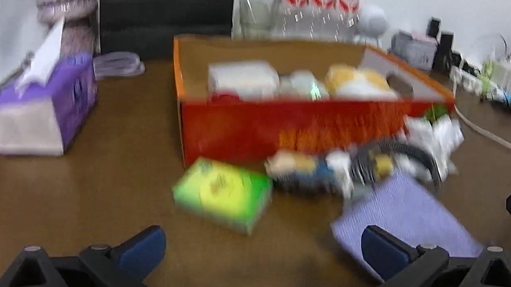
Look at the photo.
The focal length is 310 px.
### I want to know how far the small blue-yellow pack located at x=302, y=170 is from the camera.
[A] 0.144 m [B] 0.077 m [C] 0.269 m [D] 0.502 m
C

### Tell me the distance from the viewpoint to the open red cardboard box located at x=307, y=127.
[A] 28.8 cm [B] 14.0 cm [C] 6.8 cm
A

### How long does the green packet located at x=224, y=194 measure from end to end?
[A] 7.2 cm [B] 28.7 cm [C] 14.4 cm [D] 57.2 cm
A

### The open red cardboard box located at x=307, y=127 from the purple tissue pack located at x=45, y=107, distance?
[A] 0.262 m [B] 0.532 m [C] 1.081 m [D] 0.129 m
A

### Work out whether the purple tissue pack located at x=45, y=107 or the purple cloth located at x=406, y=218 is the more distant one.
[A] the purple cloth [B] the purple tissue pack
B

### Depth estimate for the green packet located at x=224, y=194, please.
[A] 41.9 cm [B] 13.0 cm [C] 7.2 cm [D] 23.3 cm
D

